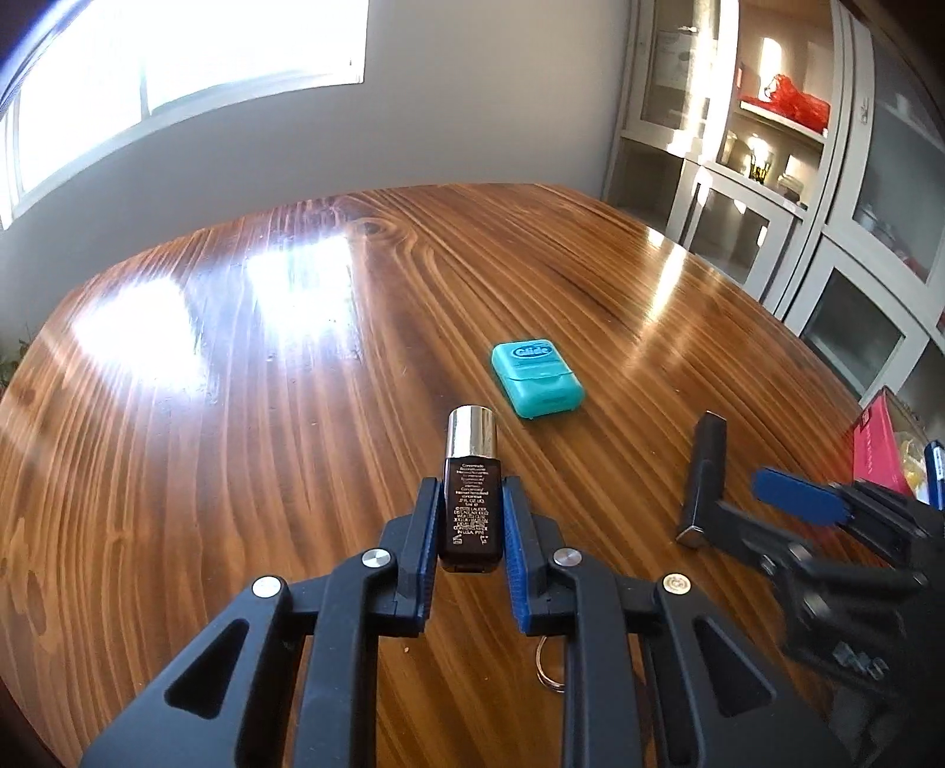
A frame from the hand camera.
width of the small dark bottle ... 1.9 centimetres
